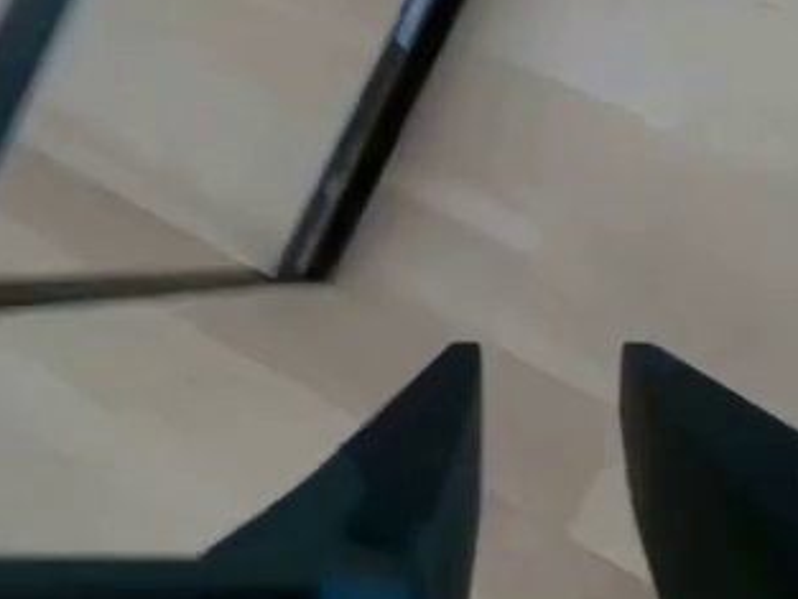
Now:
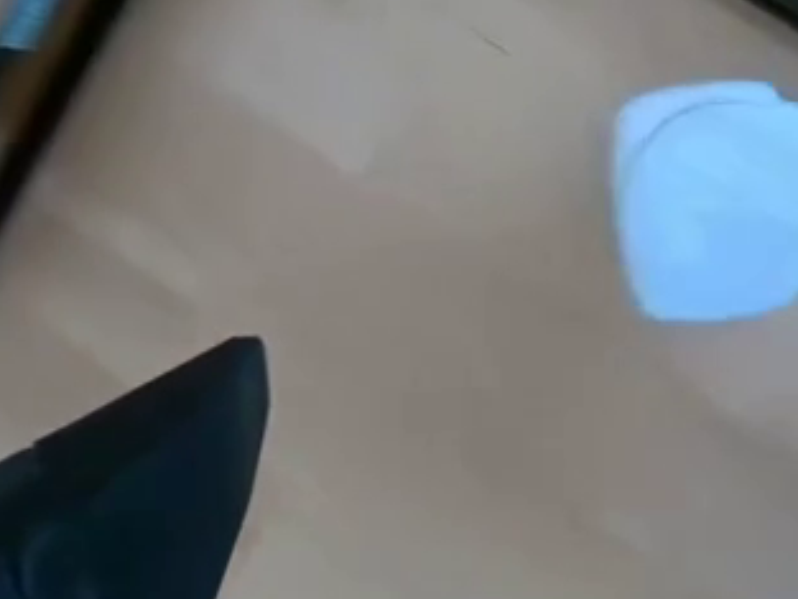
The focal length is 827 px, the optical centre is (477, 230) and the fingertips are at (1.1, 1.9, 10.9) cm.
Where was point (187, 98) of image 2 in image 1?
[514, 86]
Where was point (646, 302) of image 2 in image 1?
out of view
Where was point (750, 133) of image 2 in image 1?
out of view
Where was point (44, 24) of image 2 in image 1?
[413, 29]
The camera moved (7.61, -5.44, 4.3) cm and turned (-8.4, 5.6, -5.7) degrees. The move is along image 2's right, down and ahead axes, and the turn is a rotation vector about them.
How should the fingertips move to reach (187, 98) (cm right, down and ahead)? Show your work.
In image 1: (514, 86)
Lens distortion: small
Corrected for the turn = (514, 86) rotated by (8.4, -5.6, 5.7) degrees = (454, -42)
Shift in x = 454 - 187 = 267 px
Pixels from centre = 454 - 477 = -23 px
Depth = (focal length * move right - pixels from centre * move ahead) / shift = (827 * 7.61 - (-23) * 4.3) / 267 = (6293.47 - (-98.9)) / 267 = 6392.37 / 267 = 23.9 cm
Right of the camera = (x - centre x) * depth / focal length = (187 - 477) * 23.9 / 827 = -8.4 cm
Down from the camera = (y - centre y) * depth / focal length = (98 - 230) * 23.9 / 827 = -3.8 cm
From the fingertips = (right, down, depth) - fingertips = (-8.4, -3.8, 23.9) - (1.1, 1.9, 10.9) = (-9.5, -5.7, 13.0) cm
Between the fingers? no
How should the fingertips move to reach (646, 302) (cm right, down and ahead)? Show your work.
In image 1: out of view, so can't triangulate
Estimated depth ≈ 15.3 cm
Right of the camera = (x - centre x) * depth / focal length = (646 - 477) * 15.3 / 827 = 3.1 cm
Down from the camera = (y - centre y) * depth / focal length = (302 - 230) * 15.3 / 827 = 1.3 cm
From the fingertips = (right, down, depth) - fingertips = (3.1, 1.3, 15.3) - (1.1, 1.9, 10.9) = (2.0, -0.6, 4.4) cm
Between the fingers? no
